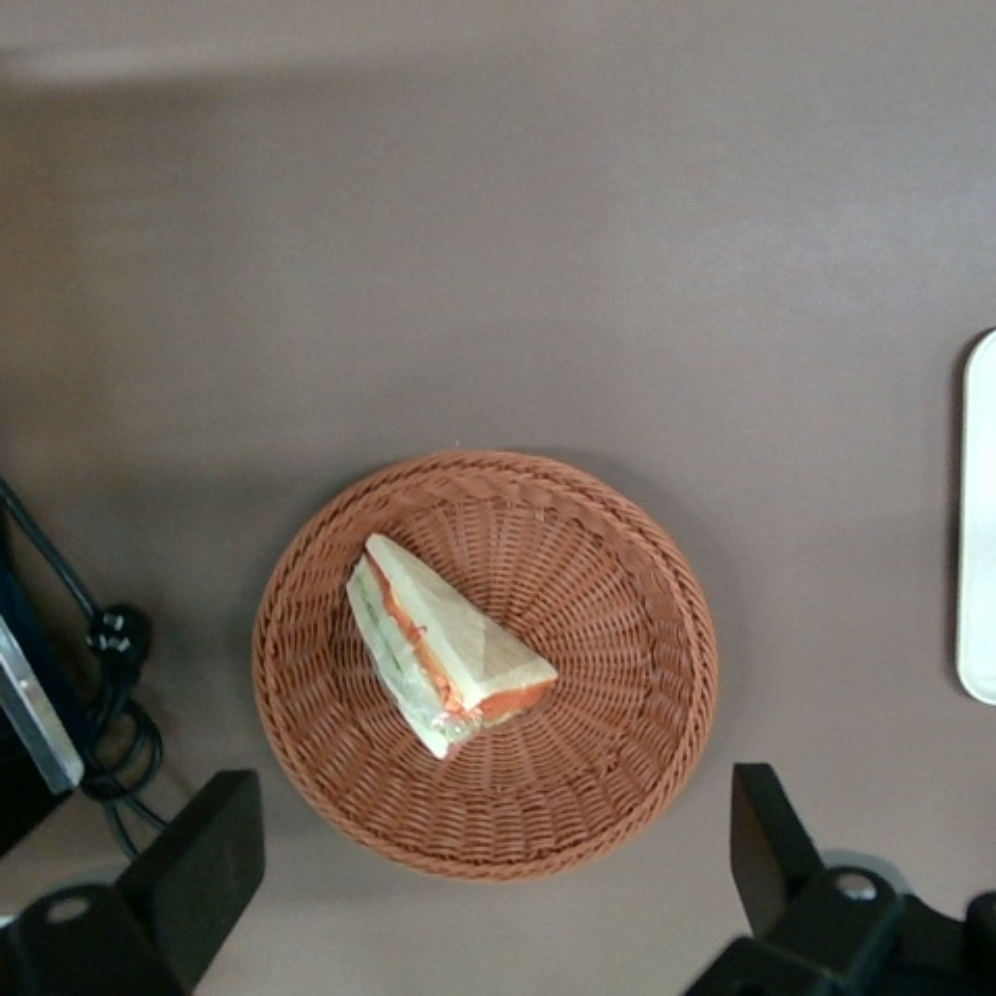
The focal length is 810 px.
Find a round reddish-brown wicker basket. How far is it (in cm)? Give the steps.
Pixel: (617, 770)
Opposite edges: (252, 666), (716, 666)
Apparent span = 716 - 252 = 464 px
True span ≈ 29.1 cm
Depth = focal length × true span / apparent span = 810 × 29.1 / 464 = 50.8 cm
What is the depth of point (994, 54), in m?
0.479
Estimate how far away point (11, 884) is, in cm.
58.9
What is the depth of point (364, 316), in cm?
50.6
